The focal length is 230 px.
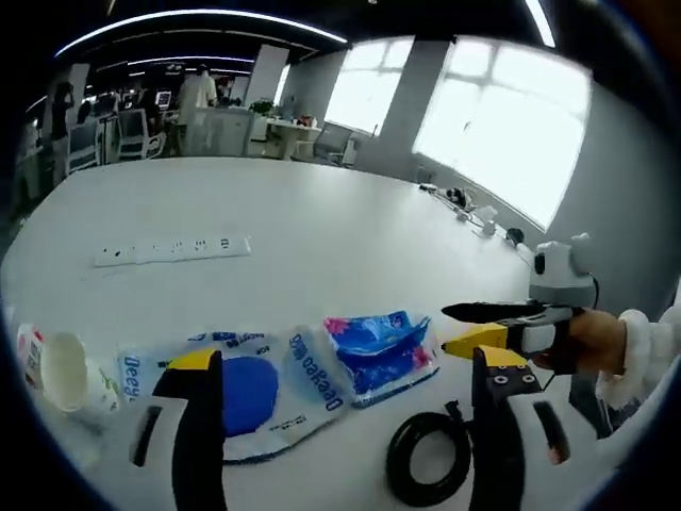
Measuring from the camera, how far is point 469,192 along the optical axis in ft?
4.48

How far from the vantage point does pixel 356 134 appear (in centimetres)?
311.1

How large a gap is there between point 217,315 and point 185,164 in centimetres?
63.1

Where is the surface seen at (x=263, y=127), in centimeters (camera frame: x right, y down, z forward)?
(-185.2, -277.3, 414.1)

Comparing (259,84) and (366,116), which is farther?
(259,84)

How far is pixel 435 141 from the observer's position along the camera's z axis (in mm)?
2182

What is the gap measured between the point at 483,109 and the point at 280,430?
8.686ft

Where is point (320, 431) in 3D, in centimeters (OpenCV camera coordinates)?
(-2.4, 16.1, 15.5)

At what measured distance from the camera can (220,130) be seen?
1.11 meters

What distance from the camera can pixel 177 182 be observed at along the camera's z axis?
0.45m

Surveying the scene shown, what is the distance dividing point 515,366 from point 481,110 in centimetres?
255.8

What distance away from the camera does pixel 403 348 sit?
0.25 meters

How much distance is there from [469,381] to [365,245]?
0.32 meters

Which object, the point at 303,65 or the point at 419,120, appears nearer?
the point at 419,120

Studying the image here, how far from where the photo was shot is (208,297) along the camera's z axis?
0.23 m

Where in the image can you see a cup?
[59, 373]

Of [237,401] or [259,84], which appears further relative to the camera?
[259,84]

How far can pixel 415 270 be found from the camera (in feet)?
1.45
